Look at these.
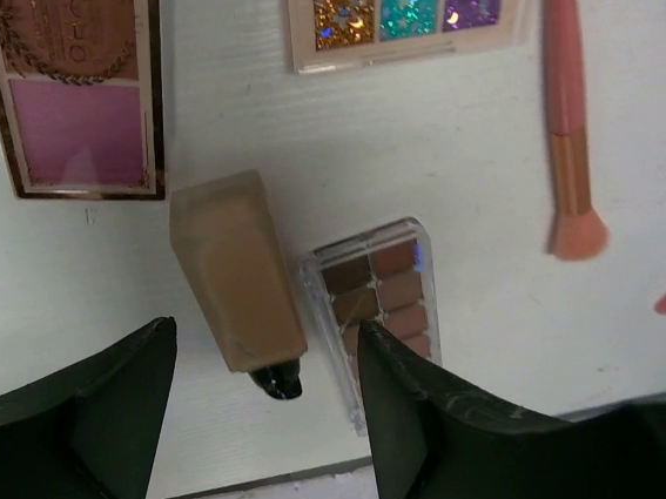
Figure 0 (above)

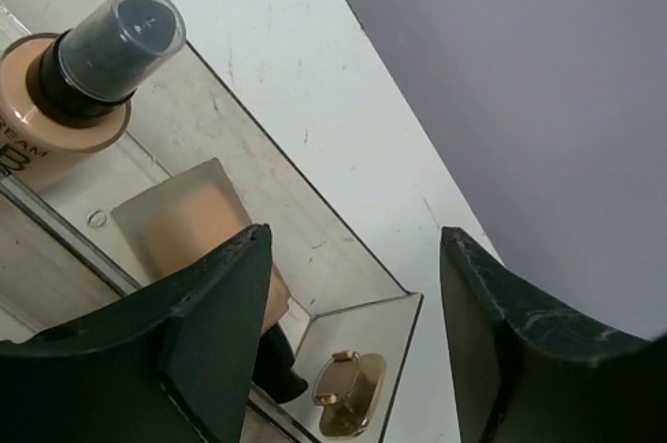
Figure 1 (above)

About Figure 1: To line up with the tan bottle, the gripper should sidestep left.
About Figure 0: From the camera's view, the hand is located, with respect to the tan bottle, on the right.
